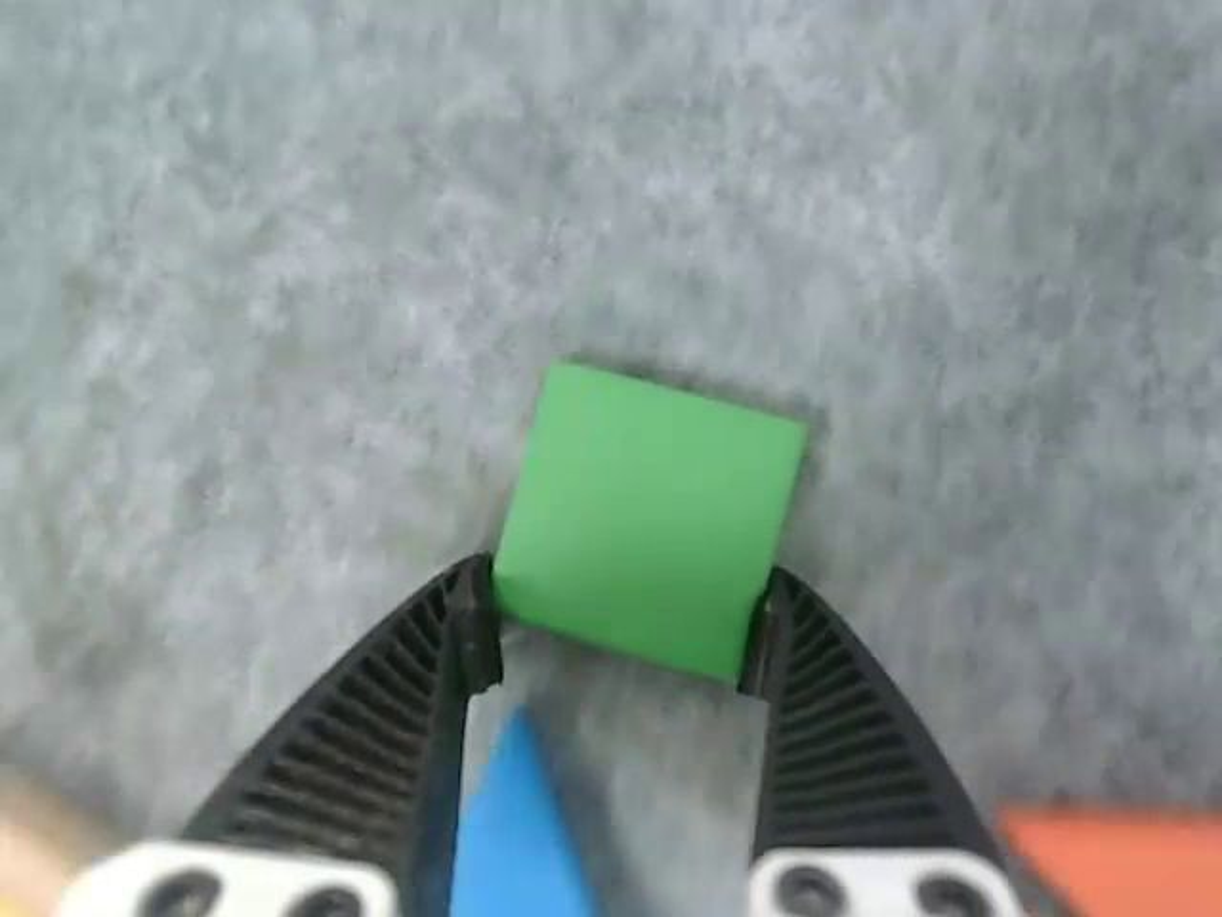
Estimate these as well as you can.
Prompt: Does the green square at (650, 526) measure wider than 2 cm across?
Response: yes

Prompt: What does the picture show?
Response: A close-up of a two-fingered black gripper at a green square block on a grey surface, with blue and orange-red objects nearby.

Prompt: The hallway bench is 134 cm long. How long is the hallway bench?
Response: The hallway bench is 134 cm long.

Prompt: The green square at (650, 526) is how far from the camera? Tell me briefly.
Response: About 11.4 cm from the camera.

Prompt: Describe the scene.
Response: A gripper with two black ribbed fingers is closed around a green square block over a mottled grey surface. A blue pointed object lies between the fingers, and part of an orange-red object shows at the lower right. Something blurry and pale tan is at the lower left corner.

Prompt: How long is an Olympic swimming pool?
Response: An Olympic swimming pool is 50 metres long.

